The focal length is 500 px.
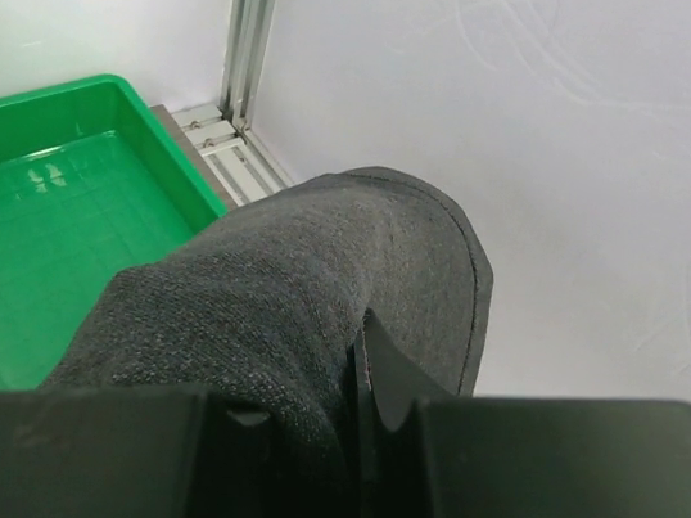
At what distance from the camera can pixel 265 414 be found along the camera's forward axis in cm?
7.0

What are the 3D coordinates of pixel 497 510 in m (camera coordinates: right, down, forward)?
(0.009, 0.015, 0.029)

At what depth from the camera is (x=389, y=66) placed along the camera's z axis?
16.51 inches

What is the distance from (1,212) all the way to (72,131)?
0.339ft

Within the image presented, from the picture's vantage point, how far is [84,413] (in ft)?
0.109

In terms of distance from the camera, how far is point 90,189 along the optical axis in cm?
46.9

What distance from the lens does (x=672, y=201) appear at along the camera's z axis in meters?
0.295

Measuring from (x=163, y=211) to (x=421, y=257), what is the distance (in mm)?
373

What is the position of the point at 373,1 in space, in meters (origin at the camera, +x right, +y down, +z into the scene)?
(0.022, -0.208, 0.405)

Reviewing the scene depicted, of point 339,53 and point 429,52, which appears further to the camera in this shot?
point 339,53

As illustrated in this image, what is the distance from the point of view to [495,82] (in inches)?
13.85

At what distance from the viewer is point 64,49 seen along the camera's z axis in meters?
0.439

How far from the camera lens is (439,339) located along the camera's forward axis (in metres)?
0.169

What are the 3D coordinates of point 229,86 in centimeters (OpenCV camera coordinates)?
(-13.5, -20.0, 58.3)

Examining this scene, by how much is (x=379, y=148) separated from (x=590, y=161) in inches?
7.72

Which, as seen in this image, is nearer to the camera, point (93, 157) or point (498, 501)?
point (498, 501)

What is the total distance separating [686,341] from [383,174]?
0.252m

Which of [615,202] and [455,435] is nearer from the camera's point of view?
[455,435]

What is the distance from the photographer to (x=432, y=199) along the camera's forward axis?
191 millimetres

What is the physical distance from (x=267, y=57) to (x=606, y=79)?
36.1 centimetres

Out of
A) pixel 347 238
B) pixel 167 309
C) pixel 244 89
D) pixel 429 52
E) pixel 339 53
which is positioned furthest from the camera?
pixel 244 89

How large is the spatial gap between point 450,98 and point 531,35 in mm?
79

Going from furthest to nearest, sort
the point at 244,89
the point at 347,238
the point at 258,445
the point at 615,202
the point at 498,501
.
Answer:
1. the point at 244,89
2. the point at 615,202
3. the point at 347,238
4. the point at 258,445
5. the point at 498,501
